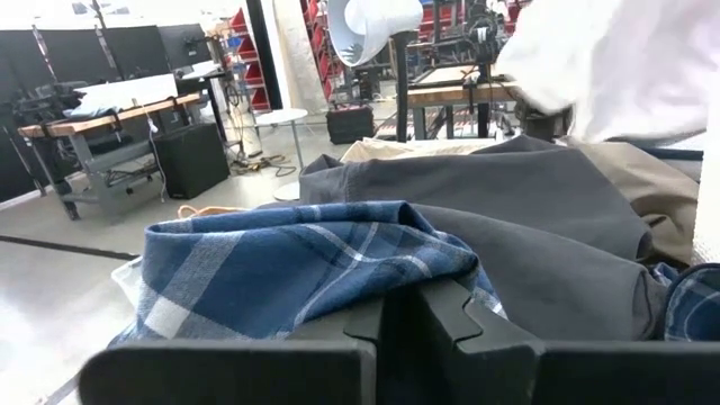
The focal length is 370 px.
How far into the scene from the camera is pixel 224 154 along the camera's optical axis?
3.578 m

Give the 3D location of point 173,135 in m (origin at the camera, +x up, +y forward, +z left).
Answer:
(0.622, 3.223, 1.682)

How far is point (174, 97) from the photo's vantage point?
3440 mm

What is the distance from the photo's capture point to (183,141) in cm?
323.5

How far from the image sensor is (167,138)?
3.187 metres

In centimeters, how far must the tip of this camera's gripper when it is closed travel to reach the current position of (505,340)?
5.3

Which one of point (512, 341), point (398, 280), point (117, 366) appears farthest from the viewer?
point (398, 280)

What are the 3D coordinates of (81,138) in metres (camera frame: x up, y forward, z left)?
(0.535, 2.899, 2.263)

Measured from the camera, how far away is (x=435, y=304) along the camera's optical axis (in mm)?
72

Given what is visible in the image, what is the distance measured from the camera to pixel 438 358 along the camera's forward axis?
0.223 feet

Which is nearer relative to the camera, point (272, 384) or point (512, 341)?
point (272, 384)

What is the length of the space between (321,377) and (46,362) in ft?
7.576

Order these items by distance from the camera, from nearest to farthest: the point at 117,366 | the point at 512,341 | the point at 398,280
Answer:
the point at 117,366, the point at 512,341, the point at 398,280

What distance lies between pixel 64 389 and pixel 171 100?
2606 millimetres

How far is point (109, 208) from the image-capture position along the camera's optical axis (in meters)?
3.070

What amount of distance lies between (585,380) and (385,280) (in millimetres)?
47

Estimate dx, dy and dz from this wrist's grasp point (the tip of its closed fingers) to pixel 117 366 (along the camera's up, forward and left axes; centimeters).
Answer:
(0.4, -7.5, 3.4)

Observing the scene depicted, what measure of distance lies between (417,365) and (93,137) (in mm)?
3895

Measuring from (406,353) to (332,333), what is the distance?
0.112 feet

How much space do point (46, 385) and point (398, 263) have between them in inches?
84.66

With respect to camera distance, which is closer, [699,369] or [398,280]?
[699,369]

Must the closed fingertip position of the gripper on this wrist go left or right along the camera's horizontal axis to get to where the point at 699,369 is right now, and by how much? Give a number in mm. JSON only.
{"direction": "right", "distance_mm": 24}

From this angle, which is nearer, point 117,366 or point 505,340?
point 117,366

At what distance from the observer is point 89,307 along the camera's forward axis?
200.5cm

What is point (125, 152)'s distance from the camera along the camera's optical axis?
3.182 m

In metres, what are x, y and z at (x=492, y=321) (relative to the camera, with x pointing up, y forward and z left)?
(-0.021, 0.065, -0.023)
